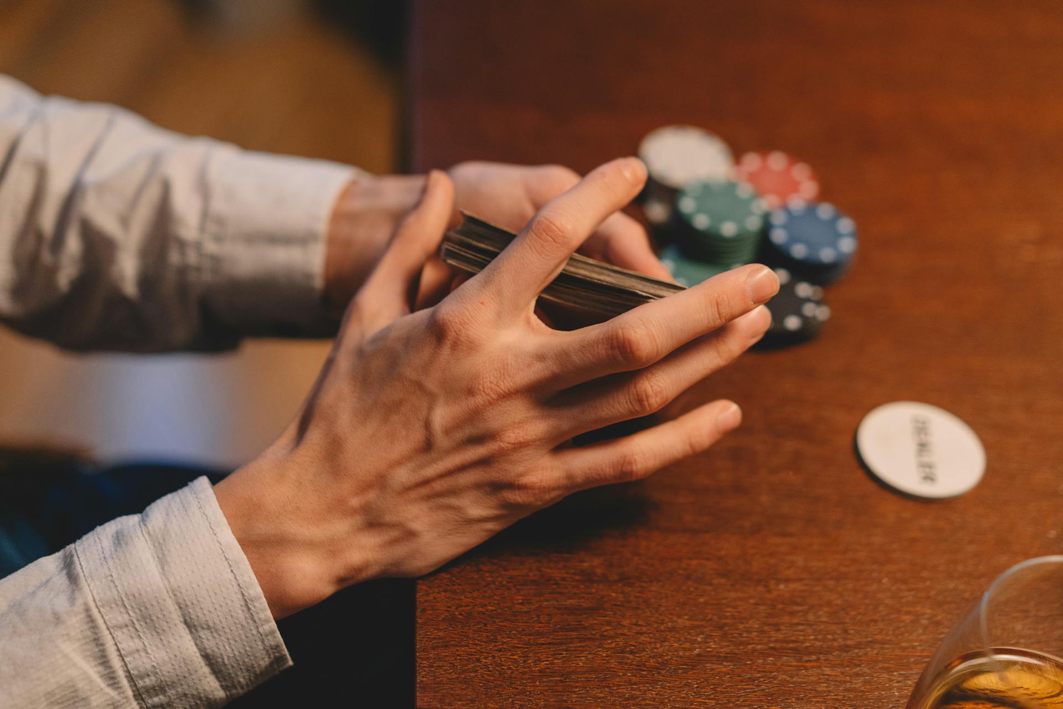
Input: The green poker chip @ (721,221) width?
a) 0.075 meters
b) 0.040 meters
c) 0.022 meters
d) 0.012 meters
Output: b)
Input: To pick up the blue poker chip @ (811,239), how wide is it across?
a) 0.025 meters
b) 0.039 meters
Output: b)
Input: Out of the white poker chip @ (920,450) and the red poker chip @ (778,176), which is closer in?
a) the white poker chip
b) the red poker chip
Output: a)
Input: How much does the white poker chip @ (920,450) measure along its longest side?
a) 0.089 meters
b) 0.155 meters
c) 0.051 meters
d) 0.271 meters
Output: c)
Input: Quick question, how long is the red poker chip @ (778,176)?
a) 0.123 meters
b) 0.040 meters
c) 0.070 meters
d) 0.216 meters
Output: b)
